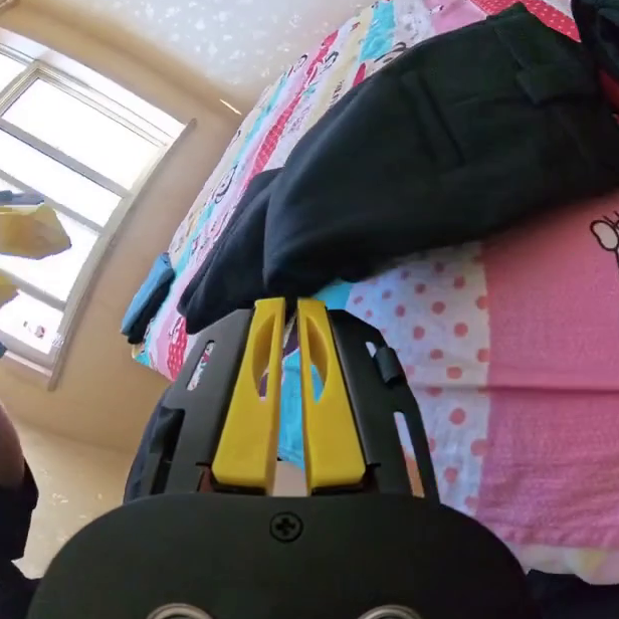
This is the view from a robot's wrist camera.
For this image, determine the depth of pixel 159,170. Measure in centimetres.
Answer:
143.2 cm.
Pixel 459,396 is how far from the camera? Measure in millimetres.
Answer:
131 mm.
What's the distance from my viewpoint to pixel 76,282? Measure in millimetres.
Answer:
1247 mm.
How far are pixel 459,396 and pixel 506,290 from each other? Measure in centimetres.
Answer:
6.2 cm.
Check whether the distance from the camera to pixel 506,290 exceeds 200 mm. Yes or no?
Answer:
No.
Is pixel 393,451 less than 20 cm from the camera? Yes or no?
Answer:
Yes.
